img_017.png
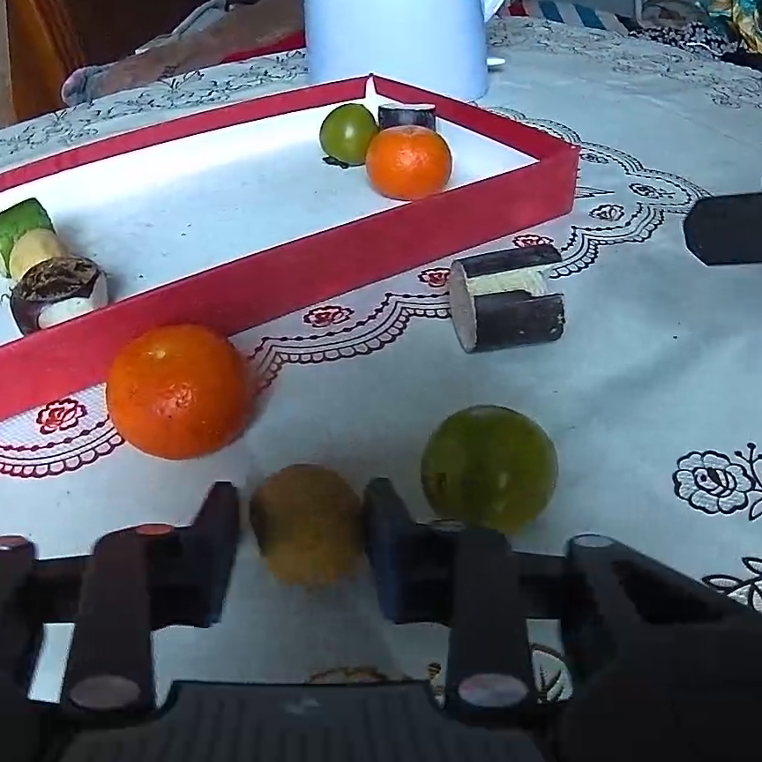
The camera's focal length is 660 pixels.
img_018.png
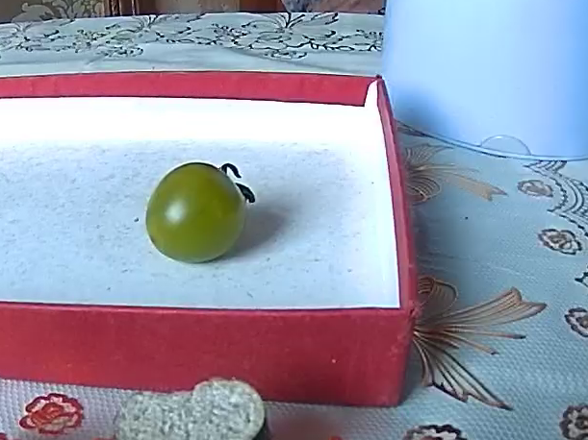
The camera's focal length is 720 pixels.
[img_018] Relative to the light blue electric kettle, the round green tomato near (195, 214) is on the left in the image.
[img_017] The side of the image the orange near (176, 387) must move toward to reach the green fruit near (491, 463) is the right.
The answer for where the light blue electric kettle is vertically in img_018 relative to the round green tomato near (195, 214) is up.
